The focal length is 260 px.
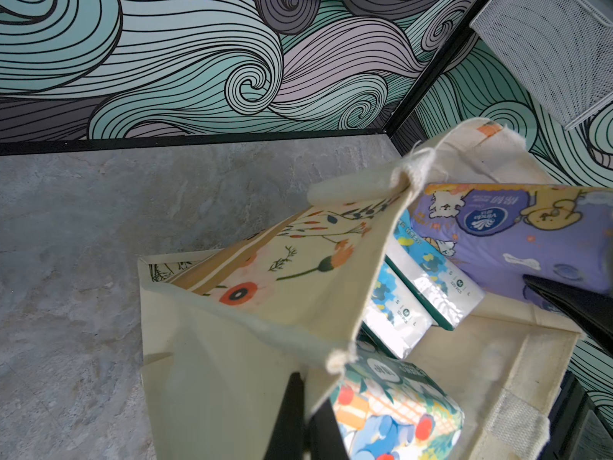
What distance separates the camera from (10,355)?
26.0 centimetres

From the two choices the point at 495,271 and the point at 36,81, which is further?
the point at 36,81

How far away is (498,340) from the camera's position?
0.28 meters

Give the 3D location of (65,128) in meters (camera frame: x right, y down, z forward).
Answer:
(-0.380, -0.149, 0.401)

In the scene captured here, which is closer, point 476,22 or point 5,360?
point 5,360

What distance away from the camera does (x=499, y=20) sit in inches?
20.82

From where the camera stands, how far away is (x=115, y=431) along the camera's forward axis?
0.864ft

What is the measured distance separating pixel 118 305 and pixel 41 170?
219 mm

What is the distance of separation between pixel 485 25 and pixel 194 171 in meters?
0.65

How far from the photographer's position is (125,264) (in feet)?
1.12

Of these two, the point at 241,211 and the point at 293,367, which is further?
the point at 241,211

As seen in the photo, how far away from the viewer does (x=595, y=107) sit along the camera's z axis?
0.45 m

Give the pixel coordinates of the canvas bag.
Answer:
(249, 339)

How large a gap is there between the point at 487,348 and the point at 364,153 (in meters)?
0.50

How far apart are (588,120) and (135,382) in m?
0.84

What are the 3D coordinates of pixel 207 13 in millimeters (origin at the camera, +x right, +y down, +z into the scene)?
(-146, -296, 380)

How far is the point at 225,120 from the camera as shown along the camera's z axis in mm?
532

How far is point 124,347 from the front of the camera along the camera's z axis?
0.30 metres
